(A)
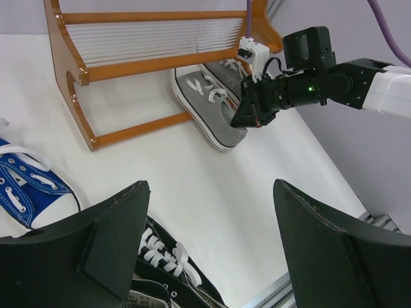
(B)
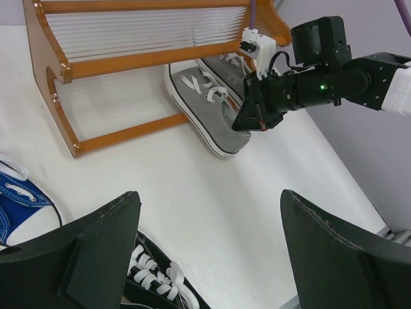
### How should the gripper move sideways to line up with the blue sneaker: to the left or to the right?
left

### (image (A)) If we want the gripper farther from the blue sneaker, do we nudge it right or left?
right

